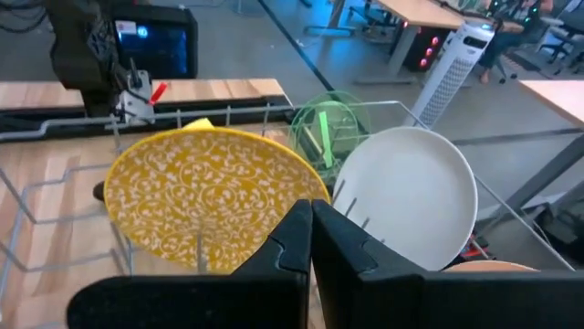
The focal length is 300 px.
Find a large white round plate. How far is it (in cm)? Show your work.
Pixel: (406, 174)
Edges: (355, 150), (471, 229)
Apparent size = √((471 - 355)² + (229 - 150)²) = 140 px
Physical size ≈ 18.2 cm
Distance from the camera = focal length × physical size / apparent size = 300 × 18.2 / 140 = 39.0 cm
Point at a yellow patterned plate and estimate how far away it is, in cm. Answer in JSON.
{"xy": [213, 182], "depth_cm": 27.2}
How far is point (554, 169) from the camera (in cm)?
156.9
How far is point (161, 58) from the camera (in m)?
1.890
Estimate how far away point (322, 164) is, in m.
0.508
